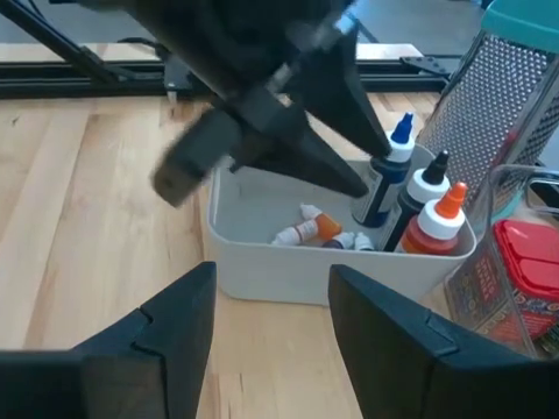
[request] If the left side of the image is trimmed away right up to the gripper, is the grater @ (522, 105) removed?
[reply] No
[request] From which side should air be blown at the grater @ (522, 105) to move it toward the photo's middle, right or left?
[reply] Right
